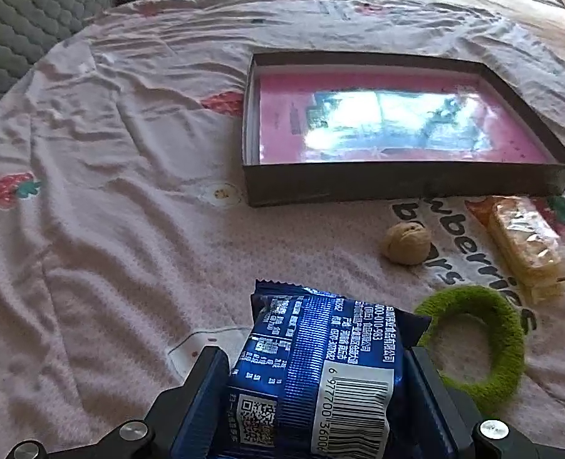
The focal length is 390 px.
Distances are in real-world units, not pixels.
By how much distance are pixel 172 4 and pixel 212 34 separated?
0.27 metres

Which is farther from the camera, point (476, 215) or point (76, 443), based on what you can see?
point (476, 215)

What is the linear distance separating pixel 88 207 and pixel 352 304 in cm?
24.1

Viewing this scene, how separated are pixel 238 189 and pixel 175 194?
0.166ft

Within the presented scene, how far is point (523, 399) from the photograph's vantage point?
0.16 metres

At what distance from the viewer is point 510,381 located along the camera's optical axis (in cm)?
15.9

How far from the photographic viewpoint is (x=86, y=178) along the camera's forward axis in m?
0.31

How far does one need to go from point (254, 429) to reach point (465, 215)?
24.4 cm

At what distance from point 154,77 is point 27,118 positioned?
0.578 ft

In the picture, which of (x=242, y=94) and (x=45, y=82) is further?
(x=45, y=82)

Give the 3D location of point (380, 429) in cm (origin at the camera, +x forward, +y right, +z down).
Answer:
(9.3, 2.6, 5.4)

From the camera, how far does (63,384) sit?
181 mm

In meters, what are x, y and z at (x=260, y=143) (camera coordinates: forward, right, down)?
(0.339, -0.020, -0.077)

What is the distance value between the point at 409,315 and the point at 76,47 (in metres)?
0.70

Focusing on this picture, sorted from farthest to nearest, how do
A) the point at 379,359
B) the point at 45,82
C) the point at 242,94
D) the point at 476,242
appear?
the point at 45,82 > the point at 242,94 > the point at 476,242 > the point at 379,359

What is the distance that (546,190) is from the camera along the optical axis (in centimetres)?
29.3

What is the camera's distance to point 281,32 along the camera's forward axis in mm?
535

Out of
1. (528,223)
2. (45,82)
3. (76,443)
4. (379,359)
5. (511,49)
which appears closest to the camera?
(379,359)

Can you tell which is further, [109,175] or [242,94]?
[242,94]

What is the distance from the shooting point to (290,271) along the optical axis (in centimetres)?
24.3

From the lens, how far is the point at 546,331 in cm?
19.0

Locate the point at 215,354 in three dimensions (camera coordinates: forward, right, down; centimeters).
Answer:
(11.0, -2.1, 3.7)

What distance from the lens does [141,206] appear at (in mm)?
285
